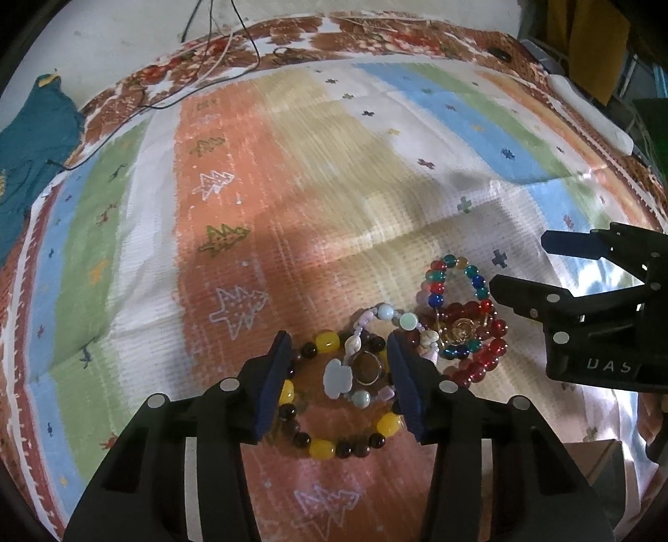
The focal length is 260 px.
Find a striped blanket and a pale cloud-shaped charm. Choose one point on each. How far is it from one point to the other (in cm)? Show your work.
Striped blanket: at (258, 216), depth: about 18.8 cm
Pale cloud-shaped charm: at (337, 375), depth: about 13.5 cm
Offset across the image: about 11.8 cm
Depth offset = 18.8 - 13.5 = 5.3 cm
Straight-line distance = sqrt(offset across the image^2 + depth offset^2) = sqrt(11.8^2 + 5.3^2) = 12.9 cm
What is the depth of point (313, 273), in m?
0.166
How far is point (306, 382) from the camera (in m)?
0.137
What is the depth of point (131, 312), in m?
0.144
